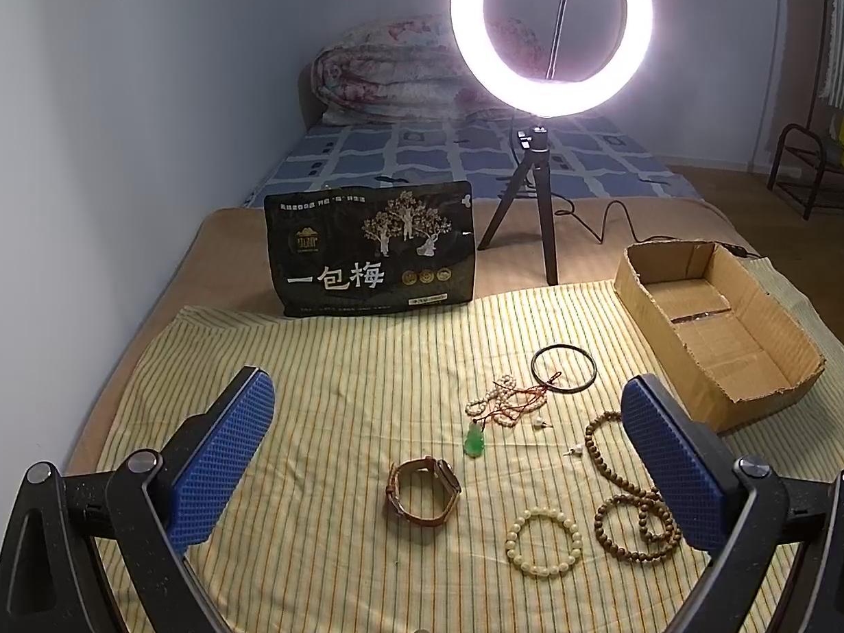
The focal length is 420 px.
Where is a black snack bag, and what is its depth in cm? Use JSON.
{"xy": [352, 249], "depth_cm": 46.3}
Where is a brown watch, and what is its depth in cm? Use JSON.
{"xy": [428, 463], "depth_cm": 31.0}
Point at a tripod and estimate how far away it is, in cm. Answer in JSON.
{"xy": [538, 160], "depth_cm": 50.9}
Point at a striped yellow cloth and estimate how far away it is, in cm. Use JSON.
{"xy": [310, 568], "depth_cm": 24.0}
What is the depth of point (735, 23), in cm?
143.0
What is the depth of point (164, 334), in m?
0.427
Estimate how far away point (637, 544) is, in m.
0.246
